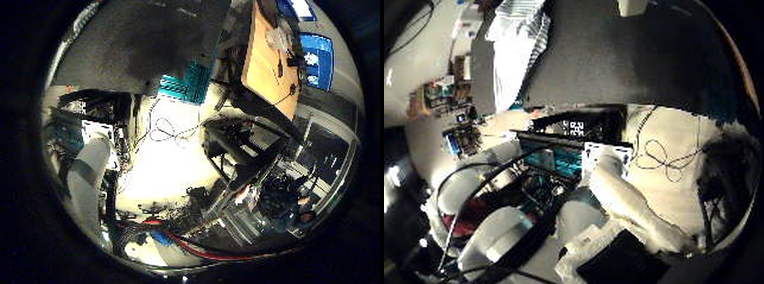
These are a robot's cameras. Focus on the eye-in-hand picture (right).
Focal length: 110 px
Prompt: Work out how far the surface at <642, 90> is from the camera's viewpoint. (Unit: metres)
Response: The depth is 0.148 metres.

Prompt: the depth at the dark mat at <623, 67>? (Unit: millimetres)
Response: The depth is 148 millimetres.

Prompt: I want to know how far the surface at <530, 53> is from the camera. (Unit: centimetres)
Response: Roughly 17.5 centimetres.

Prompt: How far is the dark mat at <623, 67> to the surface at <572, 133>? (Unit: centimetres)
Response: I get 27.7 centimetres.

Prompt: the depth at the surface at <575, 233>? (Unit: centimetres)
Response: About 11.8 centimetres.

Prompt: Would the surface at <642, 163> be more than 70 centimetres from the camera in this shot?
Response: Yes.

